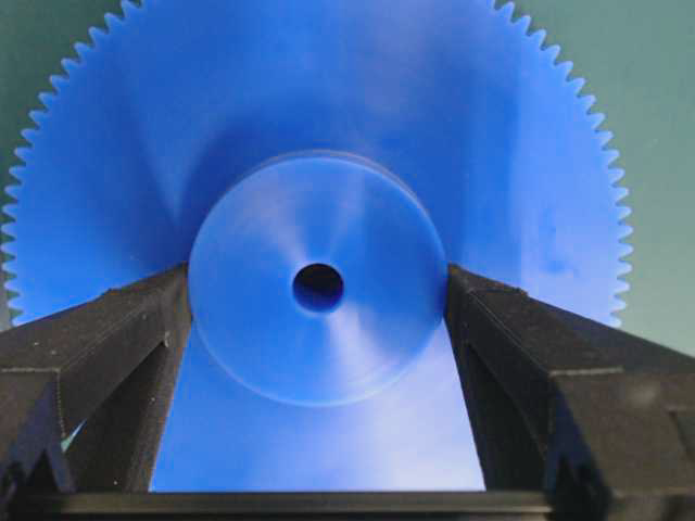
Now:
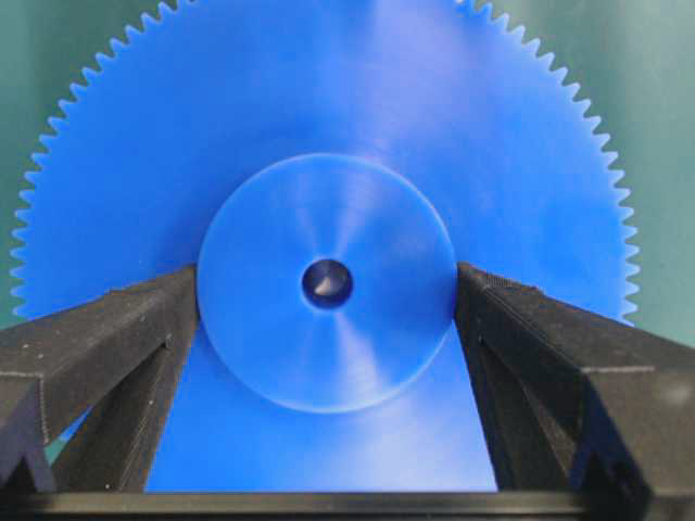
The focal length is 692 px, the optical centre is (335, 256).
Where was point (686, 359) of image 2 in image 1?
on the gripper
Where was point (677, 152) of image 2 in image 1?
out of view
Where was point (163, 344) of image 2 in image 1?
on the gripper
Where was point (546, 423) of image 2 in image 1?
on the gripper
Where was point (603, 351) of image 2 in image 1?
on the gripper
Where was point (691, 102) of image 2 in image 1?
out of view
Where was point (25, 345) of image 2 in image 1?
on the gripper
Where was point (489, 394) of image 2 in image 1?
on the gripper
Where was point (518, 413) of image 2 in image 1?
on the gripper
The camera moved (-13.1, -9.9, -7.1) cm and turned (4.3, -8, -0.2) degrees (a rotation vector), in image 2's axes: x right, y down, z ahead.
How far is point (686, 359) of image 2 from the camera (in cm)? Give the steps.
Same point in image 1: it moves with the camera, so can't triangulate
Depth ≈ 10.1 cm
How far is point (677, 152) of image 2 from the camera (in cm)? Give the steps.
Same point in image 1: out of view, so can't triangulate
Depth ≈ 23.8 cm
